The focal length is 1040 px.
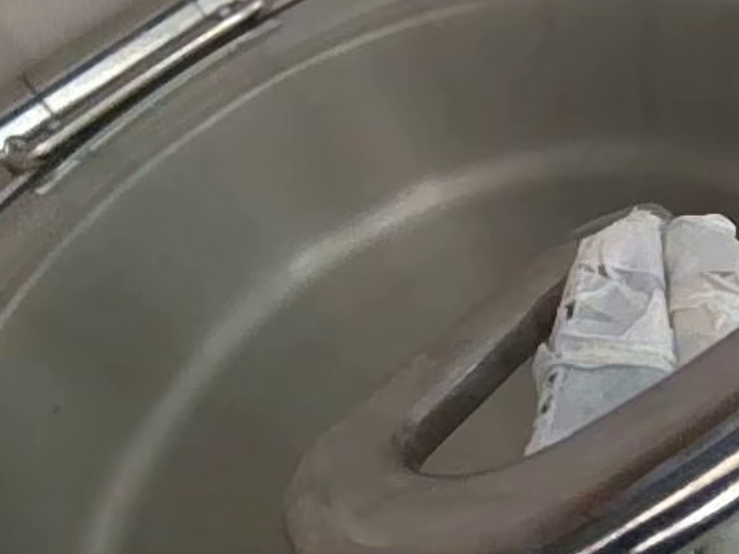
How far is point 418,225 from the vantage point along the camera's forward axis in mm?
363

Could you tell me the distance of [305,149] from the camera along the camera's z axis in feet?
1.19

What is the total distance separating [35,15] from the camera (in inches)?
16.11

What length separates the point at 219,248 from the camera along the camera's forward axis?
1.187 ft

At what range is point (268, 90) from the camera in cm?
36.0

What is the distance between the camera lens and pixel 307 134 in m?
0.36

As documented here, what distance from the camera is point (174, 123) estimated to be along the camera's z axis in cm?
36.3

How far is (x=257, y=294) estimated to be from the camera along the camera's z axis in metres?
0.36

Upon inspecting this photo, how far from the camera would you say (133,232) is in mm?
350

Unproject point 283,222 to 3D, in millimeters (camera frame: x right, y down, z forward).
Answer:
(-27, -18, 367)
